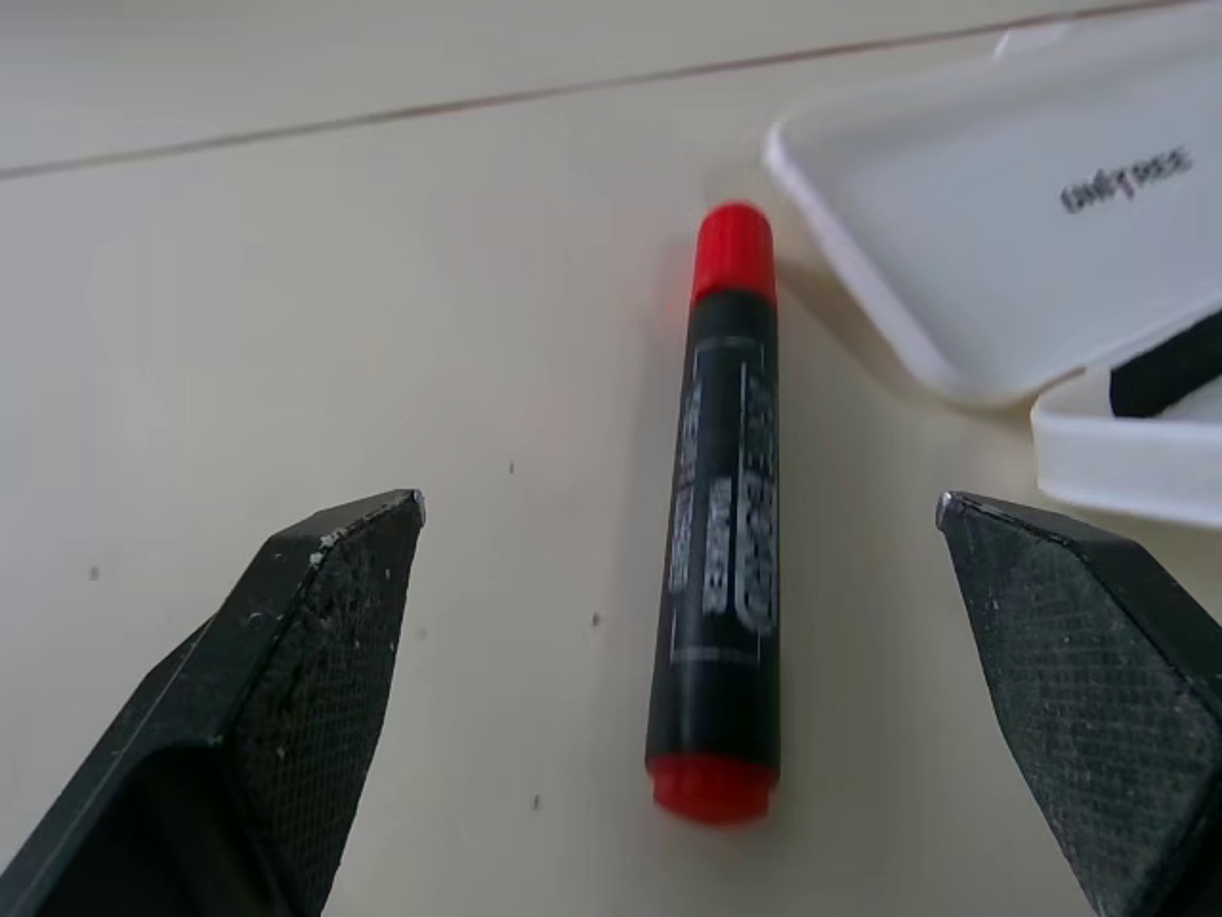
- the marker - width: 0.7 inches.
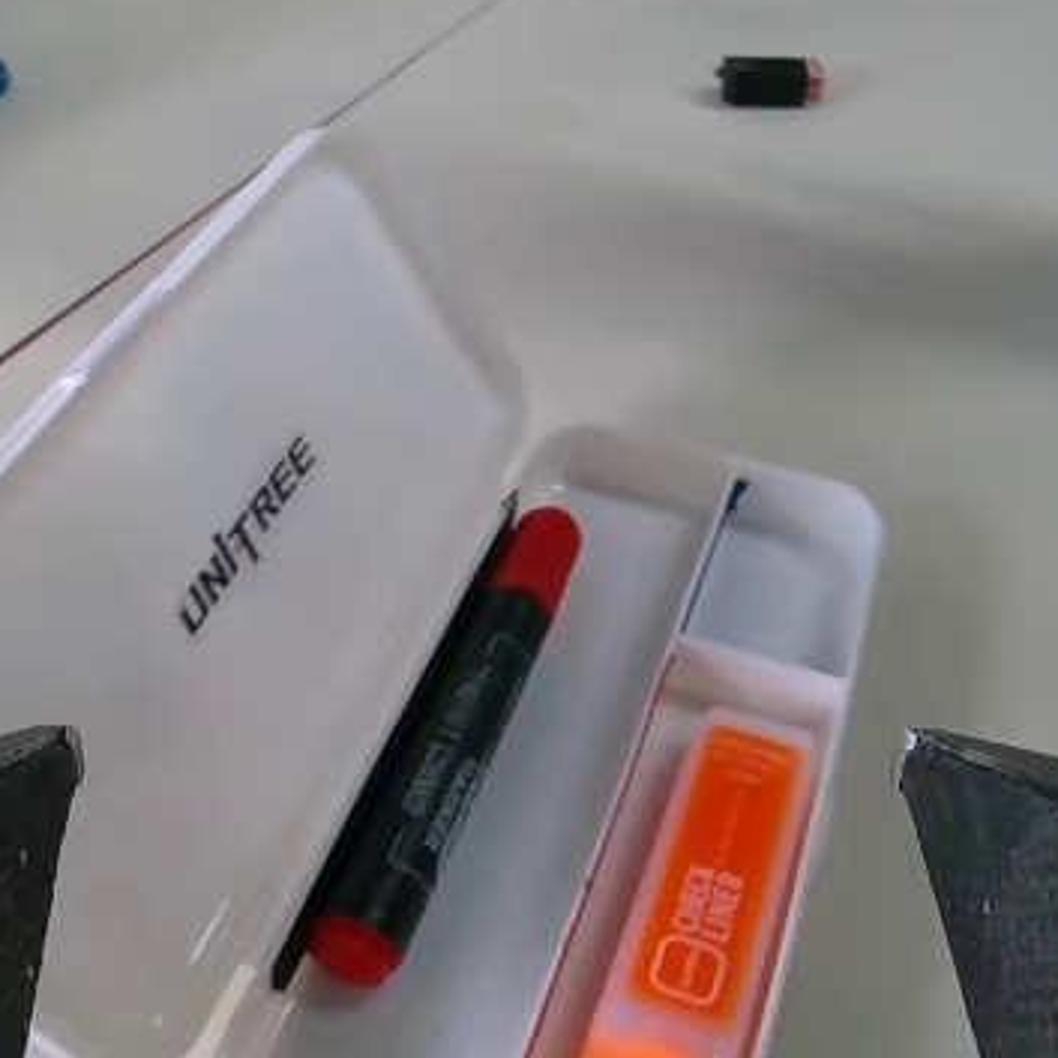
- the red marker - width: 0.6 inches.
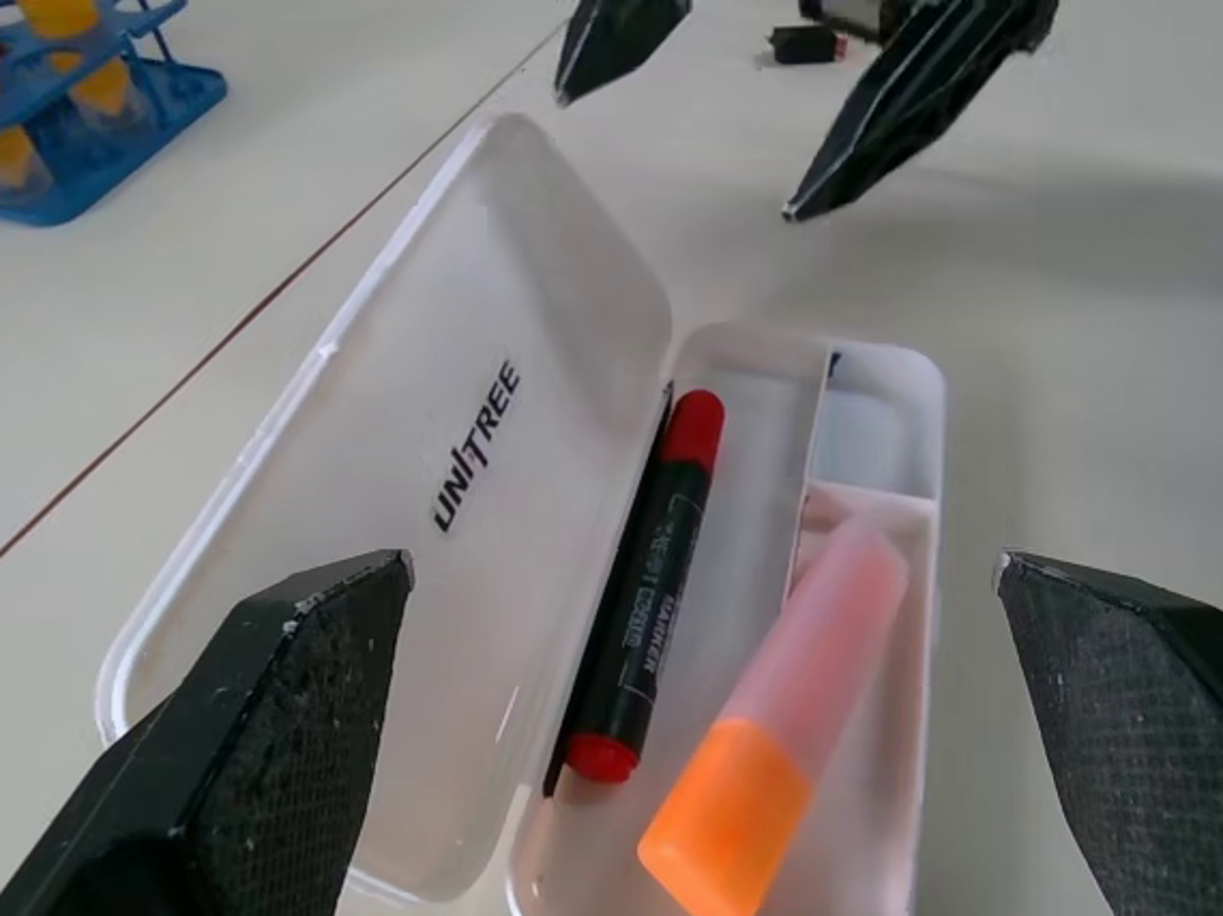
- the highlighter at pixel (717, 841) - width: 1.0 inches.
